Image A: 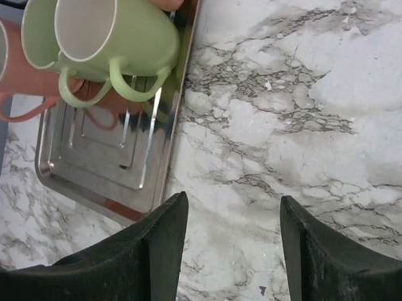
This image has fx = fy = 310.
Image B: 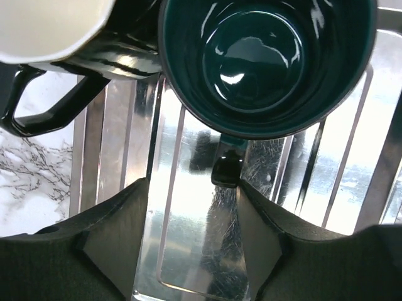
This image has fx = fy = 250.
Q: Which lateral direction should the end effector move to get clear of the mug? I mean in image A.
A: right
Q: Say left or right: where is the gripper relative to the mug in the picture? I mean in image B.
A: right
